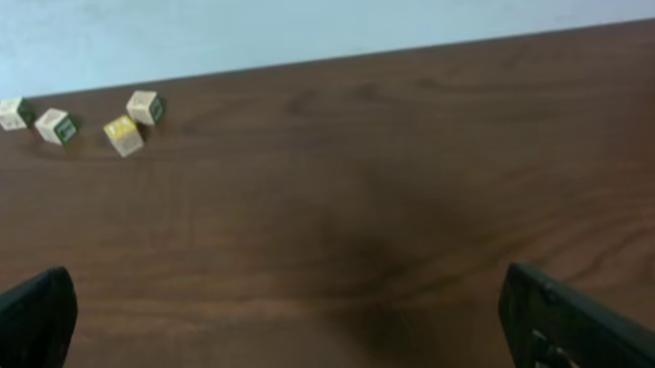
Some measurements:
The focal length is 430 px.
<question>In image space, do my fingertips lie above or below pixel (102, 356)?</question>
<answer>The fingertips appear above pixel (102, 356) in the image.</answer>
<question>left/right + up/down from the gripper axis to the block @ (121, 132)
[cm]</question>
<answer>To center the block @ (121, 132) on the tool axis, the gripper moves 18.3 cm to the left and 11.9 cm down.</answer>
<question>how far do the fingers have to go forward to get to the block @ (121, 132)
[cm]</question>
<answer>In the gripper's forward direction, the gap from the tips to the block @ (121, 132) measures 38.2 cm.</answer>
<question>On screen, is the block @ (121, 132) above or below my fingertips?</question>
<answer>The block @ (121, 132) appears above the fingertips in the photo.</answer>
